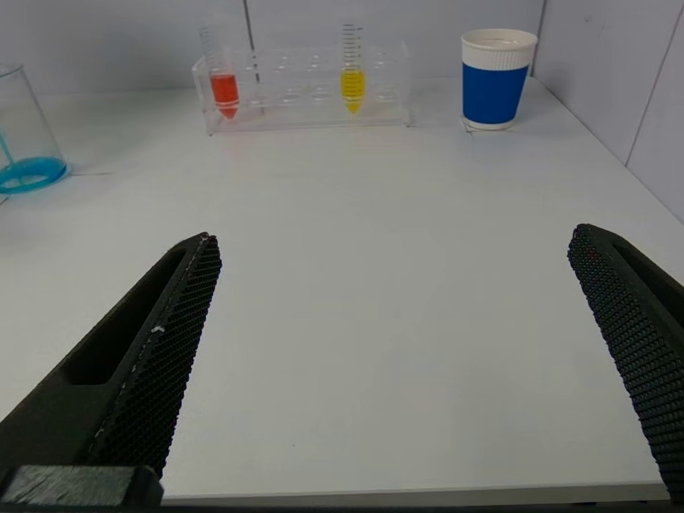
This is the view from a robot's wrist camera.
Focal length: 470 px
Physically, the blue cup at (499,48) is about 10.7 centimeters in length.
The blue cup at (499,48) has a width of 6.3 centimeters.
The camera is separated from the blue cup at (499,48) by 45.4 centimeters.
